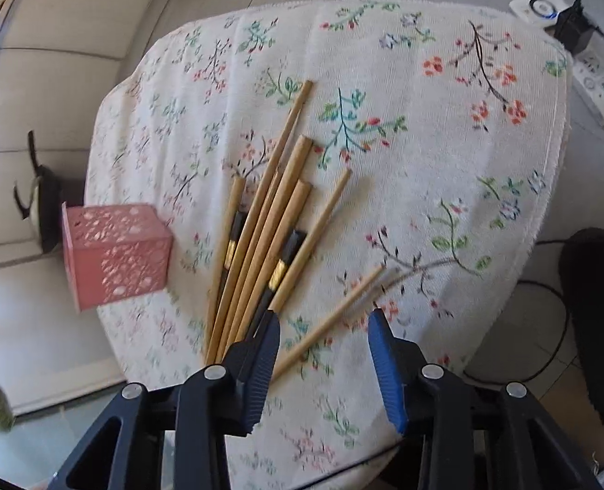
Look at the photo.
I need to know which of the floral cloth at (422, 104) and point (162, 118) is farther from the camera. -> point (162, 118)
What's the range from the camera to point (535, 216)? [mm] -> 93
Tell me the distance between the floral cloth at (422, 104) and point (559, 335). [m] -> 0.379
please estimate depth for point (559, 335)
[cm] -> 25.6
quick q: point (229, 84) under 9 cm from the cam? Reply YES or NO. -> NO
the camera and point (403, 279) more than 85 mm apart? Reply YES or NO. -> YES
